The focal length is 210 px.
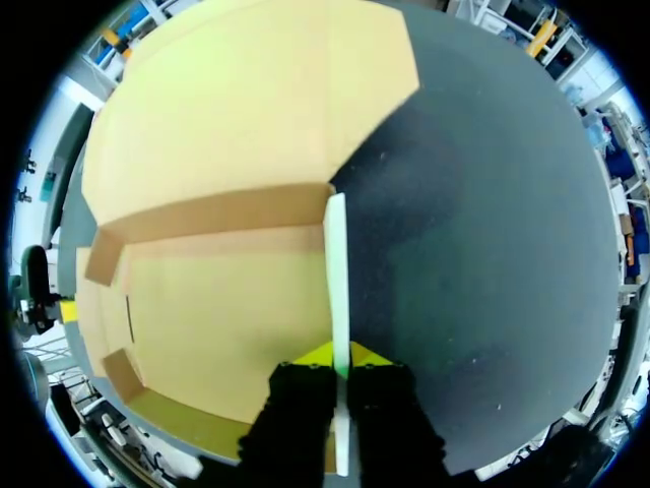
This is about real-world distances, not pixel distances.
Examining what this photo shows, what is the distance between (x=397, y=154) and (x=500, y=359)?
157 mm

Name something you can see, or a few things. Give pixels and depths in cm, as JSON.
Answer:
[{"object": "thin white-edged wall", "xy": [336, 264], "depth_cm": 7.5}]

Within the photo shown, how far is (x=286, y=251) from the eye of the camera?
0.116 meters

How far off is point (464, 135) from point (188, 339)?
24.6cm

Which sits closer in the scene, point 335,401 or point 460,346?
point 335,401

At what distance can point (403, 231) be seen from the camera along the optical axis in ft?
0.376

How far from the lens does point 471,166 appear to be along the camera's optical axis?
0.116m

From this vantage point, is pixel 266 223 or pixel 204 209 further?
pixel 266 223

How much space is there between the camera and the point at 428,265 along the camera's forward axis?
0.371ft

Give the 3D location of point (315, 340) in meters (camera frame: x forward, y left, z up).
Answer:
(0.111, 0.013, -0.043)

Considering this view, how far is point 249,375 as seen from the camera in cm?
11.0

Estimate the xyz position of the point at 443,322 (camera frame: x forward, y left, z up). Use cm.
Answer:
(11.1, -6.1, -3.6)

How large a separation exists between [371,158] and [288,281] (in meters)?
0.087

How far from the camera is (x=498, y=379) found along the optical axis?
106 millimetres

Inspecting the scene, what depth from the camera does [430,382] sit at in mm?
108

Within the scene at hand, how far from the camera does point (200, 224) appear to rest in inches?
3.76

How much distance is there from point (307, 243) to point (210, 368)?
0.352ft
